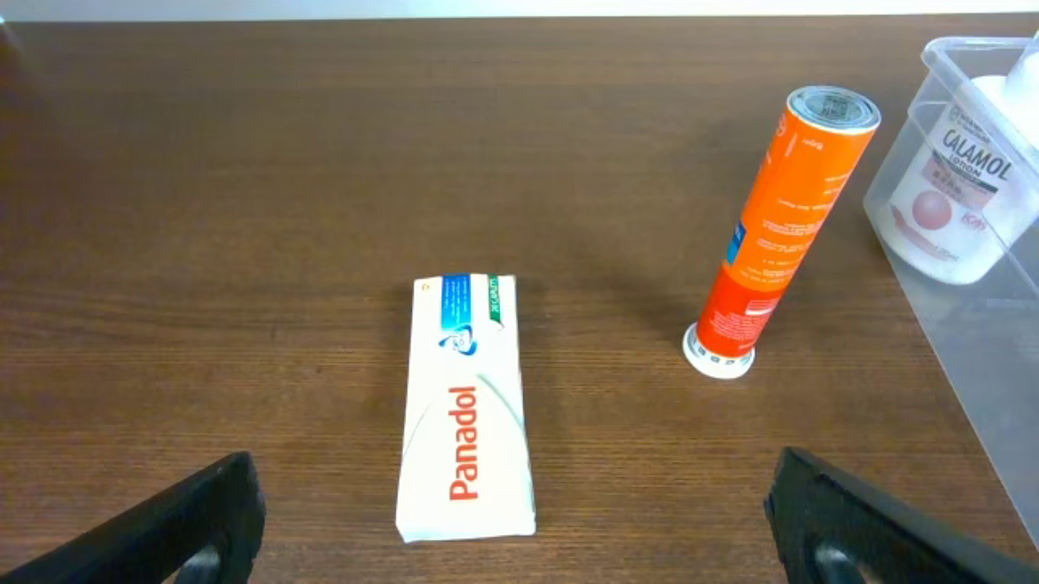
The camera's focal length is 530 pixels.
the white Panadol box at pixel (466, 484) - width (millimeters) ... 48
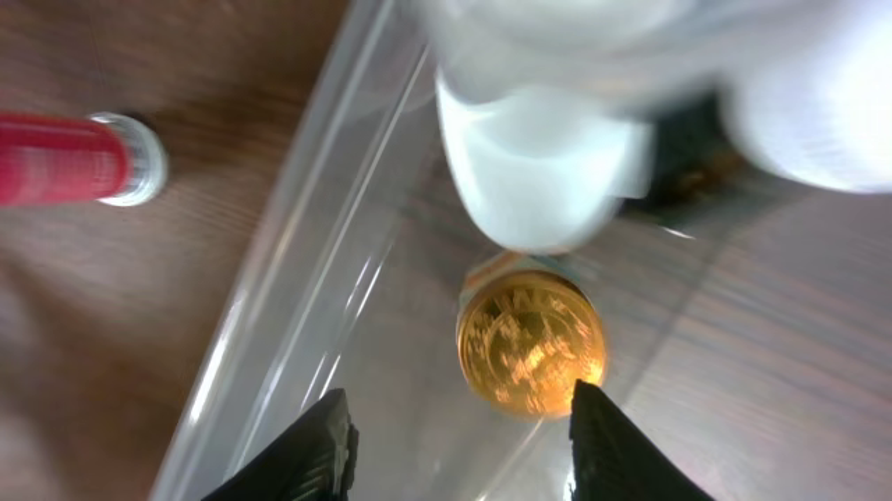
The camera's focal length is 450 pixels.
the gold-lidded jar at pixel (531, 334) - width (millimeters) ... 38
